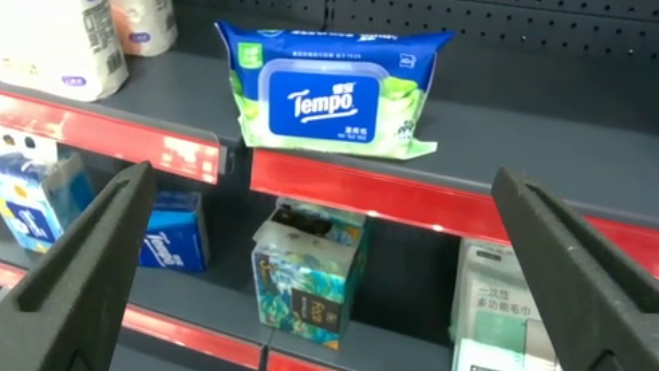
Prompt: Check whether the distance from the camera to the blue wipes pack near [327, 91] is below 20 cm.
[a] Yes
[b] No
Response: b

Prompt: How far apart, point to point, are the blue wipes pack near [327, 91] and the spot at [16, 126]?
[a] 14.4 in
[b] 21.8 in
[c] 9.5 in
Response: a

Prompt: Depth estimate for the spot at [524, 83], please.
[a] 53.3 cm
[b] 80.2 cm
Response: a

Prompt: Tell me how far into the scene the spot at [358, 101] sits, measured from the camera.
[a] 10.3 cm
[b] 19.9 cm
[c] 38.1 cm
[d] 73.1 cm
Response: c

